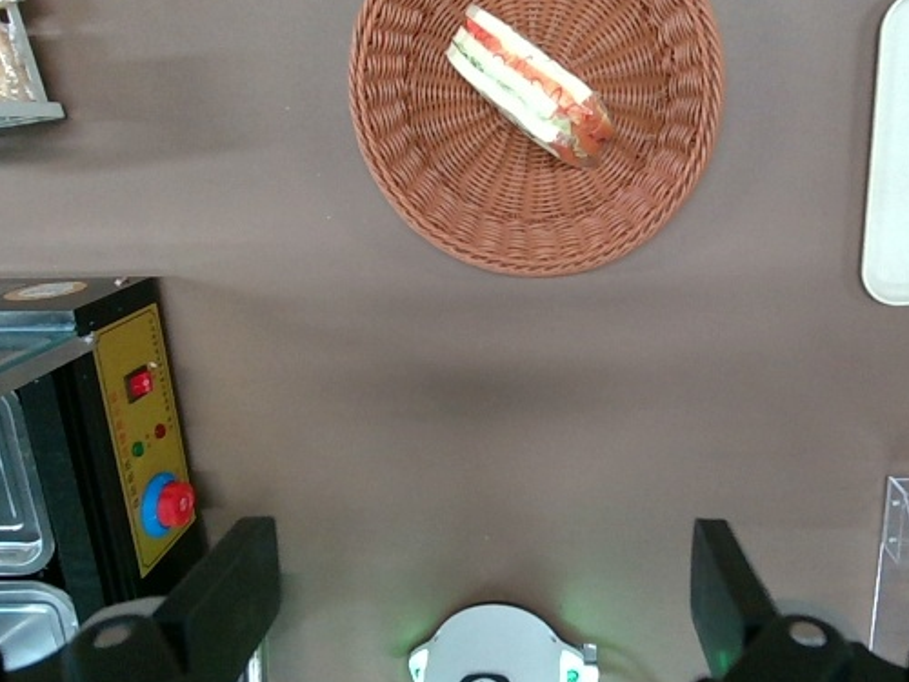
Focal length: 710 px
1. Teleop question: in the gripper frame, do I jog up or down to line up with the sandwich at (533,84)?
Up
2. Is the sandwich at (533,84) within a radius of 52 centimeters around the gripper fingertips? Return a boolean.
True
